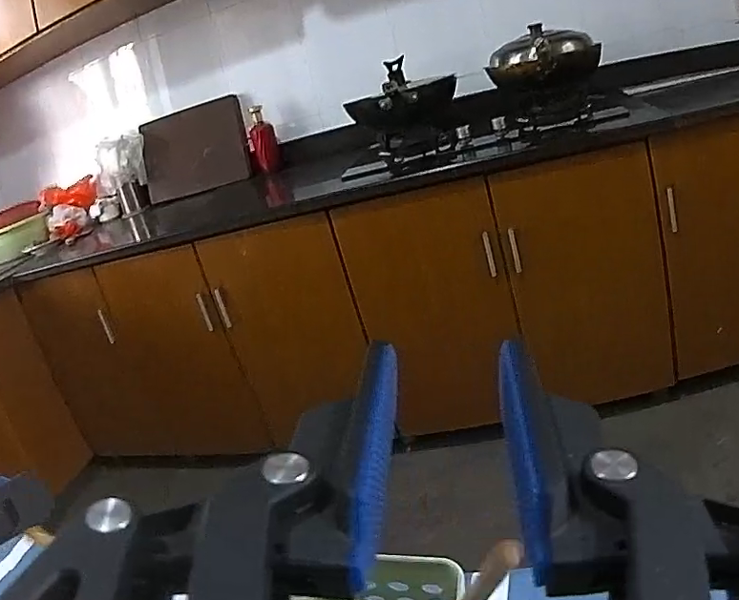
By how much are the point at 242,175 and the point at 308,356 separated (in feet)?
2.358

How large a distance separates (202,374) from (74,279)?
19.02 inches

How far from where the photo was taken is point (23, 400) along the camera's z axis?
1.645m

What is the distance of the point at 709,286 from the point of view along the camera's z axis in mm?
1266

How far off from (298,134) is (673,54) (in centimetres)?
125.3

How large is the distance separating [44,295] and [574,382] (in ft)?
5.210

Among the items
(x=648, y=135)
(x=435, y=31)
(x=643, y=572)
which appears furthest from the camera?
(x=435, y=31)

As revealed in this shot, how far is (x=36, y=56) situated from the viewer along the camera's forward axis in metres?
1.811

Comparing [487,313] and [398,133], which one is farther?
[398,133]

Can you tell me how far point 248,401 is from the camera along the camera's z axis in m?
1.647

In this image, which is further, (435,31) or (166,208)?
(166,208)

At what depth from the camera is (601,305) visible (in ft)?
4.394

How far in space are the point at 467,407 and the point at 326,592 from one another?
1.494 m

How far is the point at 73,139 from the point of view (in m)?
2.091

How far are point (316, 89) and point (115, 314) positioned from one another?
954 millimetres

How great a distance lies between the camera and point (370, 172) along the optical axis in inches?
56.28

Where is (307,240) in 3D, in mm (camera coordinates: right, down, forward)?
(-149, -140, 1409)

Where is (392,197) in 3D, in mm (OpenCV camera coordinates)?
(53, -233, 1329)

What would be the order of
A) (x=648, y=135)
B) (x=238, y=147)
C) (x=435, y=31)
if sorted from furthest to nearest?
(x=238, y=147) → (x=435, y=31) → (x=648, y=135)

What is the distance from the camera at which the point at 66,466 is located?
176.7cm

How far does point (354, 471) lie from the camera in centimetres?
8.5

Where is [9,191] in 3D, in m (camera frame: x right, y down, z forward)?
(-1.647, -0.418, 2.264)
